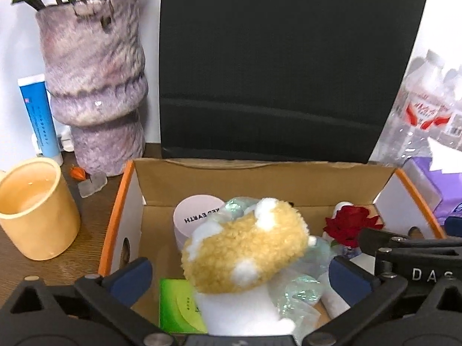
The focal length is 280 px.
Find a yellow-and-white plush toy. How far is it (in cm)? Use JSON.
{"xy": [229, 260], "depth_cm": 18.6}
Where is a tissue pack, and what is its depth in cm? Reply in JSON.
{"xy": [449, 195], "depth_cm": 31.5}
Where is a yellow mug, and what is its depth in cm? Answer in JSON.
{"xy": [18, 191], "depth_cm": 25.6}
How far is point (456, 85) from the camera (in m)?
0.334
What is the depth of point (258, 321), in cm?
18.6
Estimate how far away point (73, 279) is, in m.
0.248
